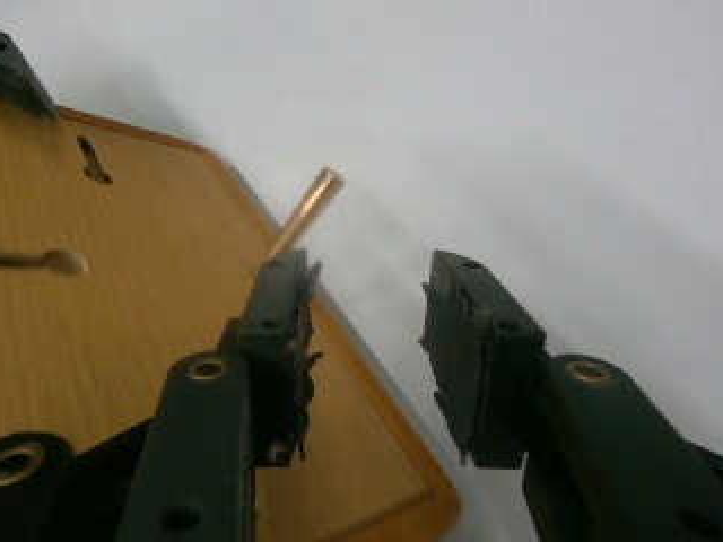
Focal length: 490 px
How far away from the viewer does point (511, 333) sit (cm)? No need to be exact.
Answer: About 7 cm from the camera.
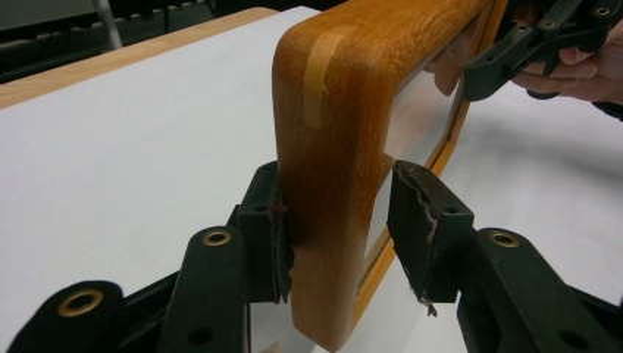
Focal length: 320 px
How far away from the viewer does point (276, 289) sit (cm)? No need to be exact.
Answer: About 8 cm from the camera.
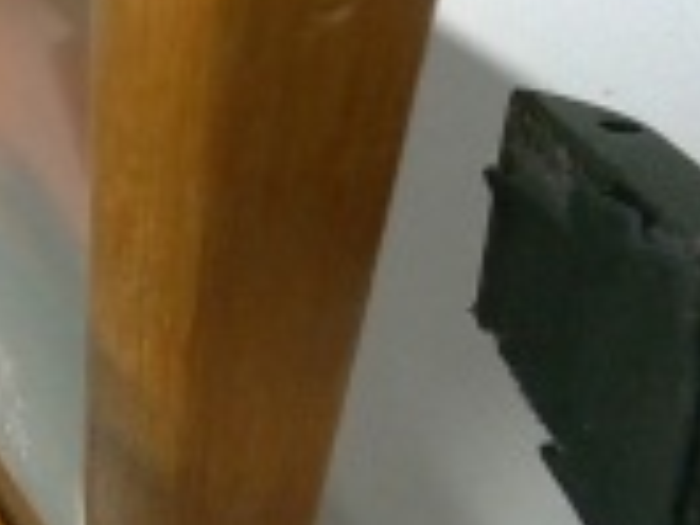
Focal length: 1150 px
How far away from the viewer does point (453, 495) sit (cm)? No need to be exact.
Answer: About 15 cm from the camera.
